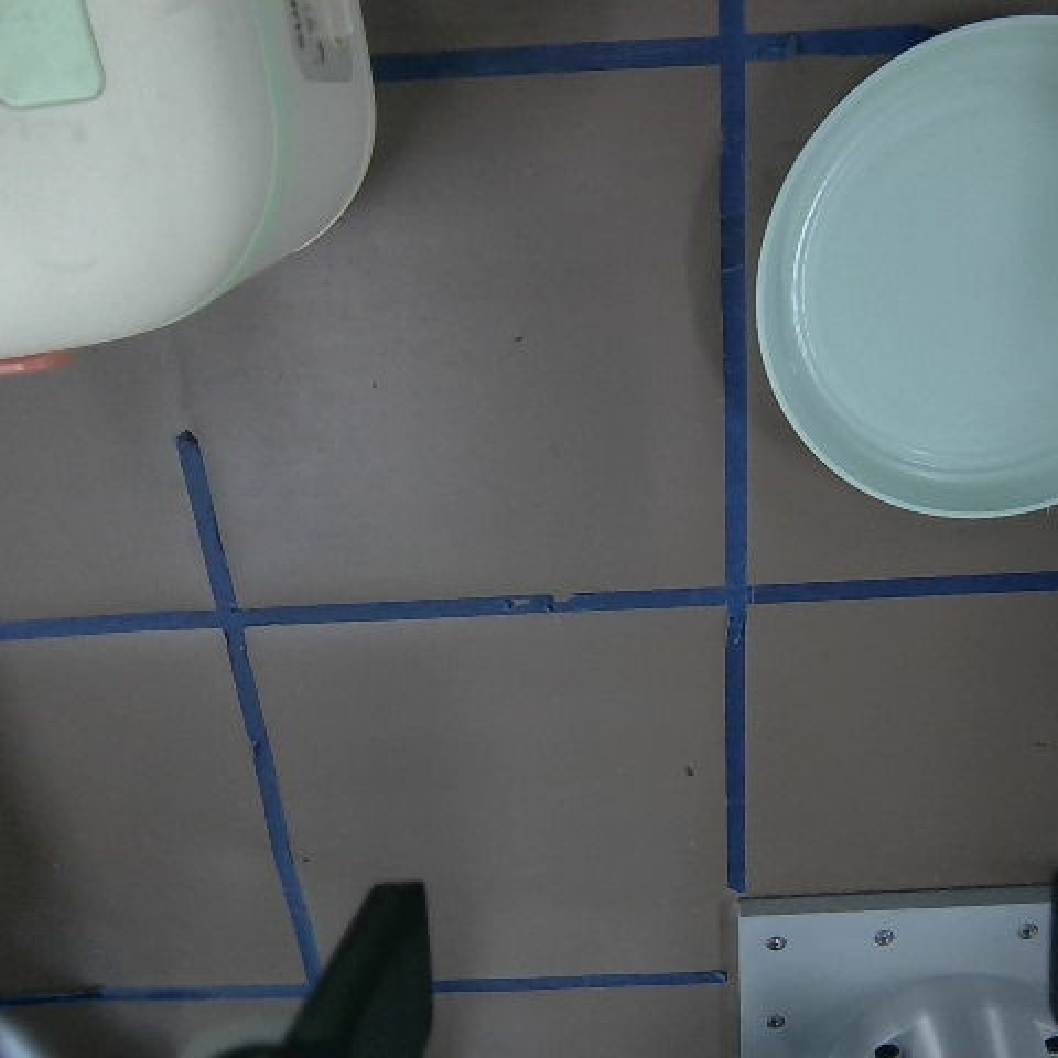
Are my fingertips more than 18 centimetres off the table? yes
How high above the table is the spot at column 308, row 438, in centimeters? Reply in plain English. Its height is 0.0 centimetres.
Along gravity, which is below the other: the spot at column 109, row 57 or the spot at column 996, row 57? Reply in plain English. The spot at column 996, row 57 is lower.
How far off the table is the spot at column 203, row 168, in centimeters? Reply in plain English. It's 17.7 centimetres up.
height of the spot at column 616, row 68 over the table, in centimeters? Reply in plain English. Its height is 0.0 centimetres.
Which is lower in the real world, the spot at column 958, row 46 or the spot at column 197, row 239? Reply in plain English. It's the spot at column 958, row 46.
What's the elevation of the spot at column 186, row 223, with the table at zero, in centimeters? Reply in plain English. It's 17.8 centimetres up.
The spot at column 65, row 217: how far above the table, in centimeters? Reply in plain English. It's 18.4 centimetres up.
